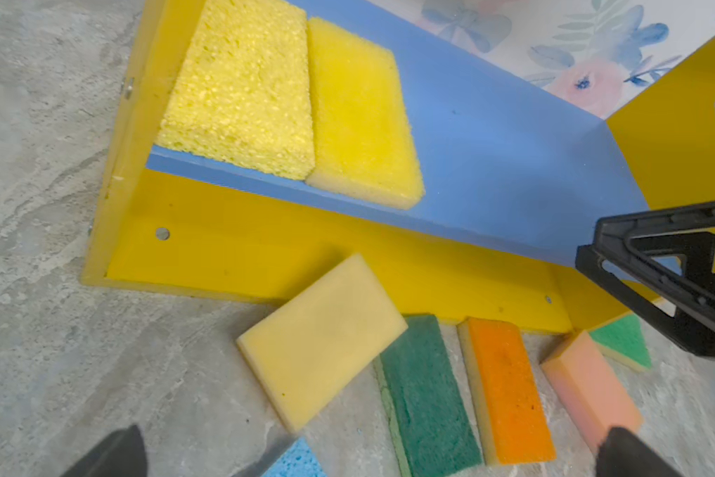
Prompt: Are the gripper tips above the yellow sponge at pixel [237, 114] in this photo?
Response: No.

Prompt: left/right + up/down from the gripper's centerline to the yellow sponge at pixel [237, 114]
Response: 6.2 cm left and 1.2 cm up, roughly.

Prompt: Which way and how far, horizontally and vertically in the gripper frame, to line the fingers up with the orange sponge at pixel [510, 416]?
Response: You'd move 12.9 cm right and 27.3 cm down.

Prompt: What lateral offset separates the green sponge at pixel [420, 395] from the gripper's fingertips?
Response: 4.4 cm right, approximately.

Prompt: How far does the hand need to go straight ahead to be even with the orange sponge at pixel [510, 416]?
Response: Estimated 22.6 cm.

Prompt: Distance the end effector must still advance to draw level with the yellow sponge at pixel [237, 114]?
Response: Roughly 16.2 cm.

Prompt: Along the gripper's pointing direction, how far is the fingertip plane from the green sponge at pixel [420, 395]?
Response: About 20.5 cm.

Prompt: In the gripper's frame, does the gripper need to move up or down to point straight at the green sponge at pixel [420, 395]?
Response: The gripper should go down.

